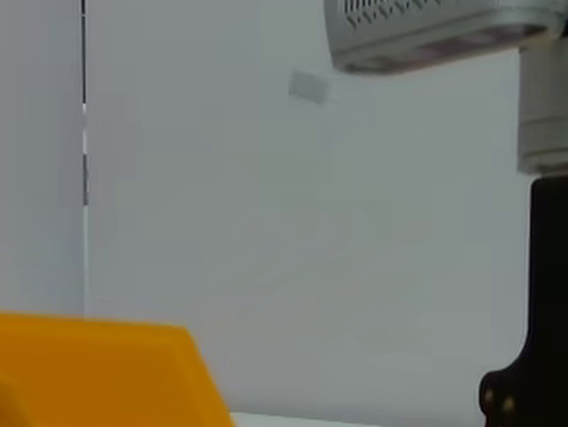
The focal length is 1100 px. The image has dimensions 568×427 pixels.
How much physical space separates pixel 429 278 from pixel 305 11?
226 mm

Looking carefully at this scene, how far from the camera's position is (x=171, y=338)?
1.772 ft

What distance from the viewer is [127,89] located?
90.6 centimetres

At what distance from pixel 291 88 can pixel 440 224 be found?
0.156 meters

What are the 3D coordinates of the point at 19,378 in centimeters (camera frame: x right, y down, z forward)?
(-14.0, 8.8, 57.8)

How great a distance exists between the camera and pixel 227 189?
0.884 meters

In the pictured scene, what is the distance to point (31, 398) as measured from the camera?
0.575m

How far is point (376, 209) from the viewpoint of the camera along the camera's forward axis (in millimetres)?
851

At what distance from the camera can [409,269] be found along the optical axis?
846 mm

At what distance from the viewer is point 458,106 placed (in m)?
0.832

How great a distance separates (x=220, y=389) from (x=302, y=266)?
0.122 metres

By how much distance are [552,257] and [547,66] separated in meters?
0.062

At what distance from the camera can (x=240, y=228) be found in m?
0.882

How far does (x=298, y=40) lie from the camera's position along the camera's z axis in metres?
0.863

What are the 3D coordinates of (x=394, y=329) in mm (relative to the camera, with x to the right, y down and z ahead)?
(83, 88, 850)

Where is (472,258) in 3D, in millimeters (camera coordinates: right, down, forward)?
(138, 34, 832)

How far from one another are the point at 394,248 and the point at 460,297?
0.196ft

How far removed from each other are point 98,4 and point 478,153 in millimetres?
333
